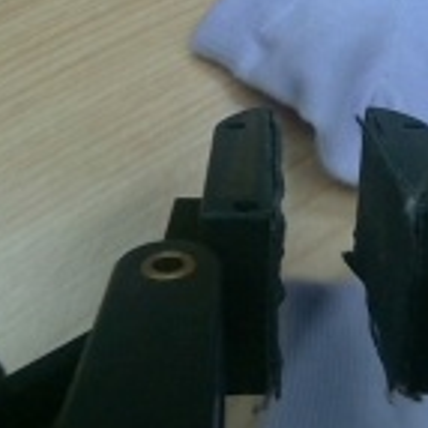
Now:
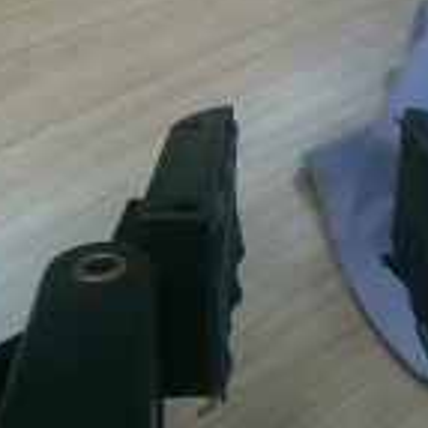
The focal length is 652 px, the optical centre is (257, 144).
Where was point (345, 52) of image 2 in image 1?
hidden
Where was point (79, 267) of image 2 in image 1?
on the gripper
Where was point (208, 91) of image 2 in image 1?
out of view
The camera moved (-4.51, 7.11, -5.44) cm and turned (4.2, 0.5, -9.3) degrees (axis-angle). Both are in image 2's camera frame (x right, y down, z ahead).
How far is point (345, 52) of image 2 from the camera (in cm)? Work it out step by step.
Same point in image 1: hidden, so can't triangulate
Depth ≈ 18.0 cm
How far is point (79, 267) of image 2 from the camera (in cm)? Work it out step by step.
Same point in image 1: it moves with the camera, so can't triangulate
Depth ≈ 7.1 cm
